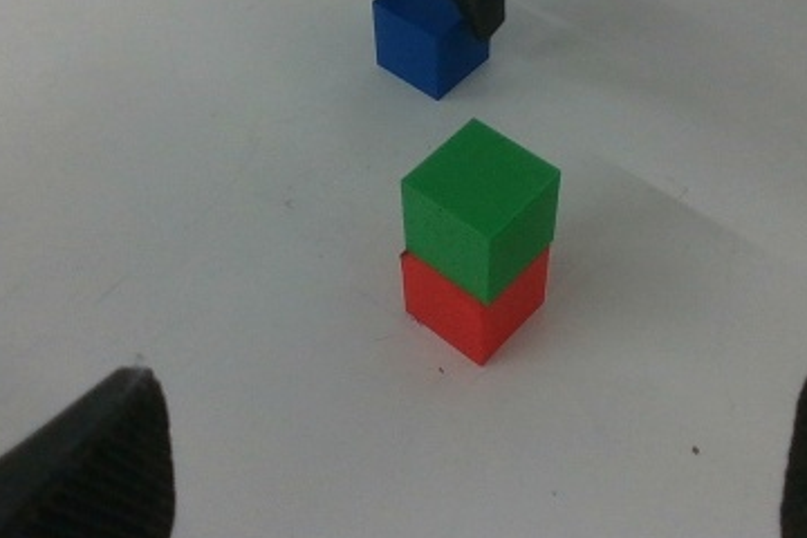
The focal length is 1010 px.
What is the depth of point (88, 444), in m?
0.095
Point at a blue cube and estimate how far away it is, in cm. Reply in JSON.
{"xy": [431, 52], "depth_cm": 57.5}
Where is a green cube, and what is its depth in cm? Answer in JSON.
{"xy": [480, 191], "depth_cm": 42.7}
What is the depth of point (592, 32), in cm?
63.6
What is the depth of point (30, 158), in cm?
57.6
